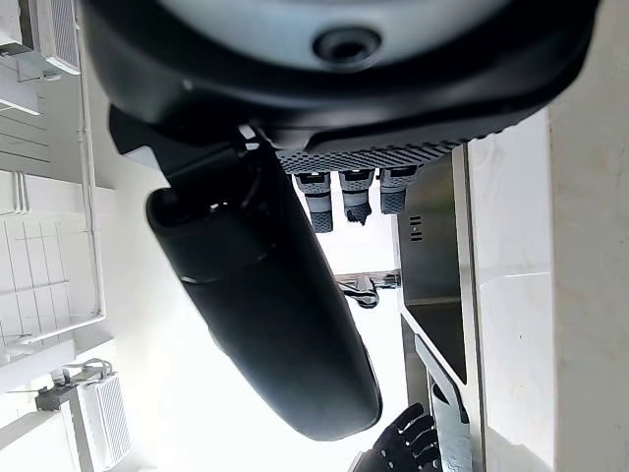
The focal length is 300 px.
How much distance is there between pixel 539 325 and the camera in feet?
0.522

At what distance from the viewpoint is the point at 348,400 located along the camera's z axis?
0.266ft

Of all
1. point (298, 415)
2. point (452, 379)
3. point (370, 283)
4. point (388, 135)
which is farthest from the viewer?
point (370, 283)

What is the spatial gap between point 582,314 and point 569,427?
0.198ft

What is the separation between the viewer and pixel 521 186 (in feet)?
0.532

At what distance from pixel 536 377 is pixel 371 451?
0.973 ft

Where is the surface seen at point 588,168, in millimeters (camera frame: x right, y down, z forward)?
(124, -35, 133)

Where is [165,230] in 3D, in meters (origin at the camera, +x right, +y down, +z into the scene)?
(-0.027, -0.003, 0.054)

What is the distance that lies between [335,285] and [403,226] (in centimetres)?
48.9

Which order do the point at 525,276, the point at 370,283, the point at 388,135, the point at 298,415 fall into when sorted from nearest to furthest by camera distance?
the point at 388,135 < the point at 298,415 < the point at 525,276 < the point at 370,283

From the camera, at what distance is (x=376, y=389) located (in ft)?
0.288

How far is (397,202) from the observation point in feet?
0.521

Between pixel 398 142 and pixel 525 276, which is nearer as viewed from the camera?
pixel 398 142

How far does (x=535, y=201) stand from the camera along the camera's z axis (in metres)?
0.151

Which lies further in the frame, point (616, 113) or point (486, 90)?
point (616, 113)

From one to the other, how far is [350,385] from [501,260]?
0.160 meters

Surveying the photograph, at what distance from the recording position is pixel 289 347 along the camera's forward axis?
6.8 centimetres

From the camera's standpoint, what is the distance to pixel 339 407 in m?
0.082

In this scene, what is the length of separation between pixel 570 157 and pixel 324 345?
146mm

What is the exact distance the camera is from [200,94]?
1.81 inches

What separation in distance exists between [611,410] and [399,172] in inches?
6.22

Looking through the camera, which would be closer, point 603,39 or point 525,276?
point 603,39

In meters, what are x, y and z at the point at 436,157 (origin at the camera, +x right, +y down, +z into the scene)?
(0.033, -0.024, 0.081)
